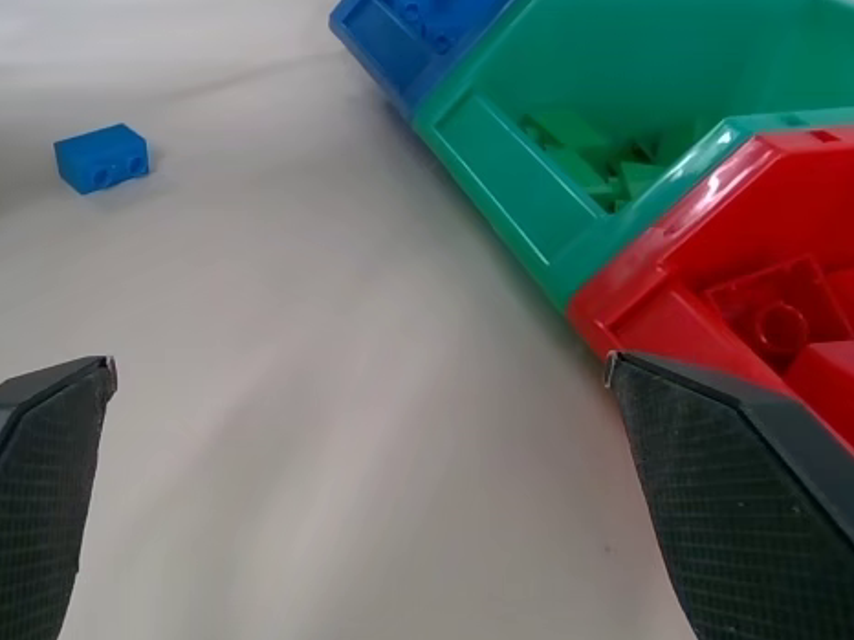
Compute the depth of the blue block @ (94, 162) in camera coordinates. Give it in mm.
273 mm.
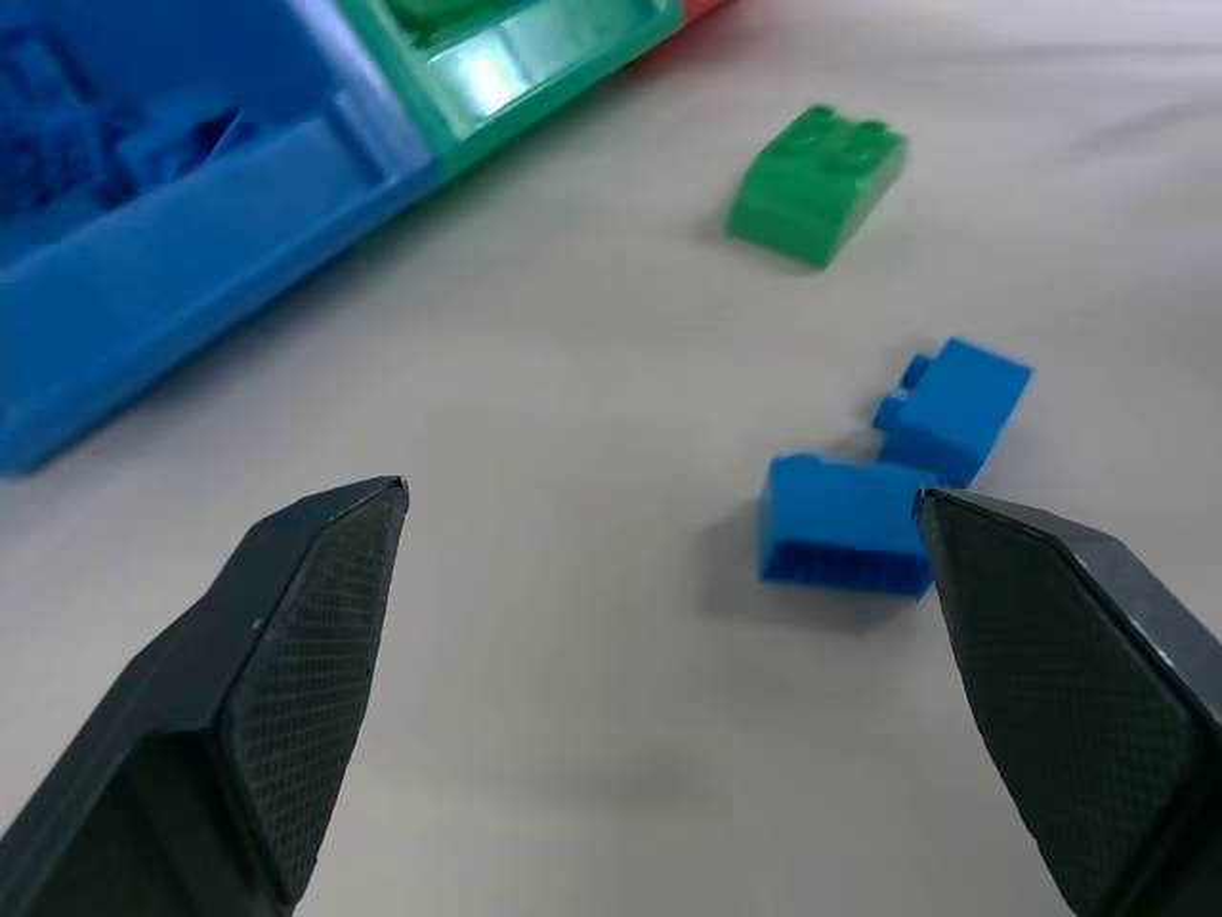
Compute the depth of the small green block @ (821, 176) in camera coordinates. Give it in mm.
206 mm.
